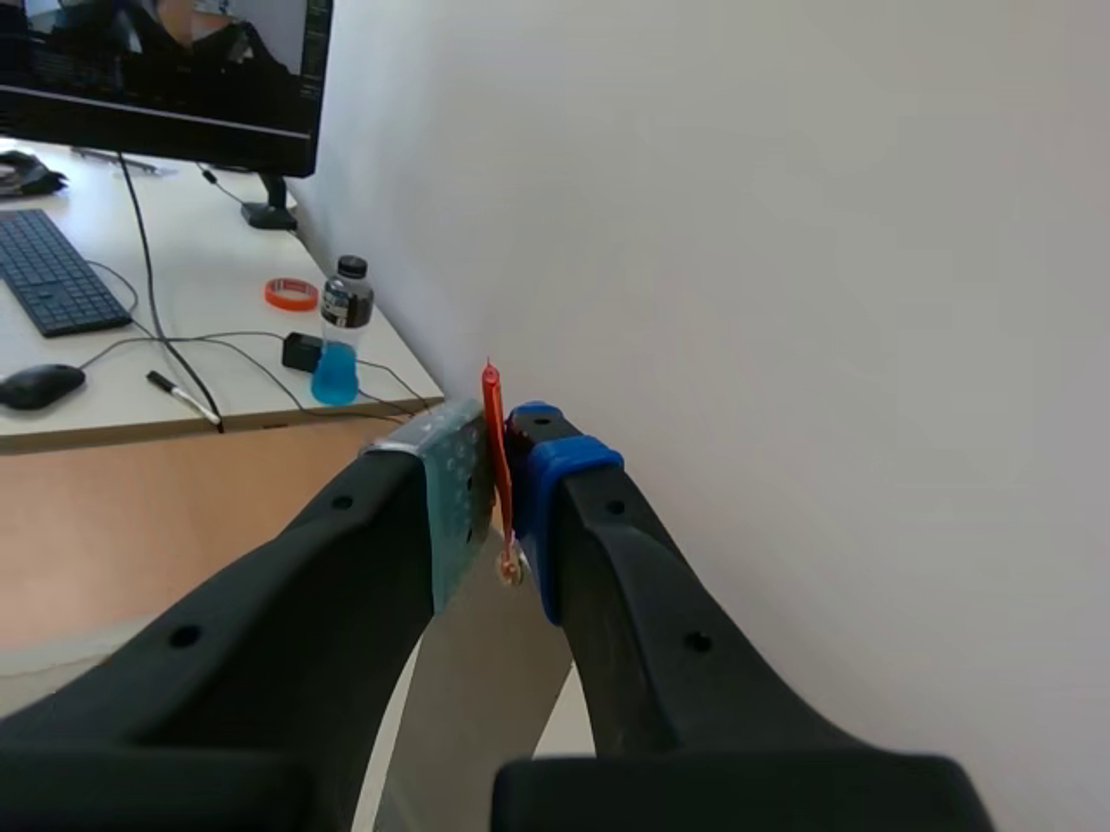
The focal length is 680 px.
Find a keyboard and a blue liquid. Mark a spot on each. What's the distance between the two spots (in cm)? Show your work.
Keyboard: at (52, 281), depth: about 103.4 cm
Blue liquid: at (337, 373), depth: about 101.1 cm
Difference across the image: about 47.4 cm
Depth difference = 103.4 - 101.1 = 2.3 cm
Straight-line distance = sqrt(difference across the image^2 + depth difference^2) = sqrt(47.4^2 + 2.3^2) = 47.5 cm
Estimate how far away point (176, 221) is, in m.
1.354
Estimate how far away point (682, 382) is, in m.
0.740
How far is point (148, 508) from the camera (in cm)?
76.9
